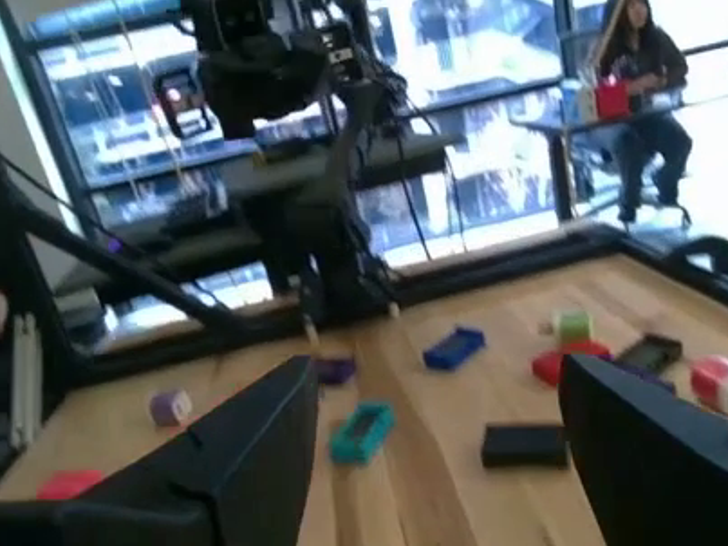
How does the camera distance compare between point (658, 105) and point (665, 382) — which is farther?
point (658, 105)

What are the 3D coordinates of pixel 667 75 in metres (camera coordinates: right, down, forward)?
(1.478, -0.963, 2.753)

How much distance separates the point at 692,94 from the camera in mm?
2522

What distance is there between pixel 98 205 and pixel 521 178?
2.475 m

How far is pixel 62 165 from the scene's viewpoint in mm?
3258

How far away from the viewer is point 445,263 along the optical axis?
84.1 cm

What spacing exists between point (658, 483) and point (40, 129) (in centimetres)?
357.1

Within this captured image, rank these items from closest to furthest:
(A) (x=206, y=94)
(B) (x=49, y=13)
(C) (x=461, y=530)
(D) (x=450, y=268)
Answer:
(C) (x=461, y=530)
(A) (x=206, y=94)
(D) (x=450, y=268)
(B) (x=49, y=13)

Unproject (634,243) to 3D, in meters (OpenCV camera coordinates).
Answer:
(0.352, -0.039, 0.740)

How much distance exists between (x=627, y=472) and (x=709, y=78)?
10.686 feet

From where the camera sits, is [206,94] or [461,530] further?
[206,94]

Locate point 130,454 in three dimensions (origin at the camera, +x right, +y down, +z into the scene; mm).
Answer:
(-220, 172, 562)

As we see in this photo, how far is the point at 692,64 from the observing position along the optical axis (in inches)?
134.36

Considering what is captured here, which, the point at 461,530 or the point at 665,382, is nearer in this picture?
the point at 461,530

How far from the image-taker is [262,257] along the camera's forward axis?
109.5 centimetres

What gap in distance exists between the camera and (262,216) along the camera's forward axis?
1.075 metres

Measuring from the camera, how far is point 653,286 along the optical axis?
642 millimetres

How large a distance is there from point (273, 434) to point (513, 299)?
0.652 metres

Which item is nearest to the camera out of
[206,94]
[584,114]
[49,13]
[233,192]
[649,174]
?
[206,94]

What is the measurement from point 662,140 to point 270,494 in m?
3.509

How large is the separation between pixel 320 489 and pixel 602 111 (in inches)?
92.64

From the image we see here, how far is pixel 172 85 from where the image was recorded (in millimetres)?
487

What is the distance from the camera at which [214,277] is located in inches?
43.05
